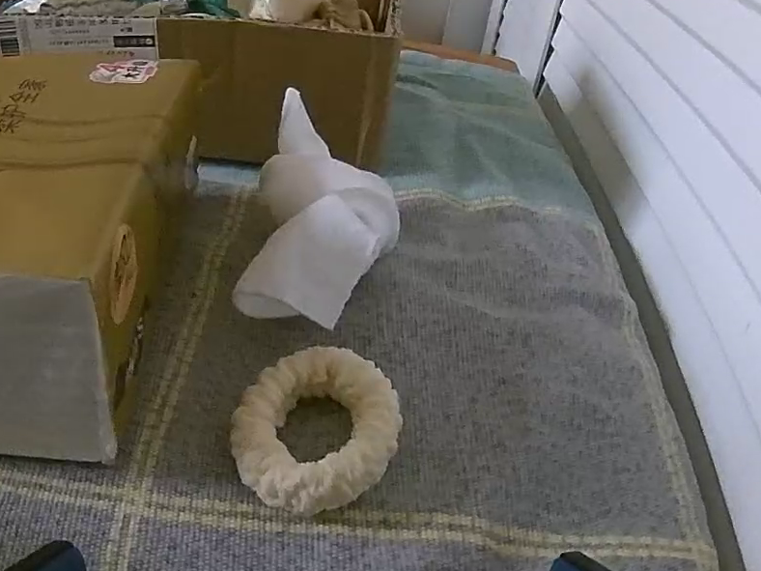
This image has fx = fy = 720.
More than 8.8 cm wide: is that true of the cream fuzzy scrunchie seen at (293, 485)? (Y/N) N
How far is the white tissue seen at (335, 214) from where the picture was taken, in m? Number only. 0.193
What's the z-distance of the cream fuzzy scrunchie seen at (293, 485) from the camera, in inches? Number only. 6.4
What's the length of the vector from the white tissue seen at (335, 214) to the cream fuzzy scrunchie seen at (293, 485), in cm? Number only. 7.6
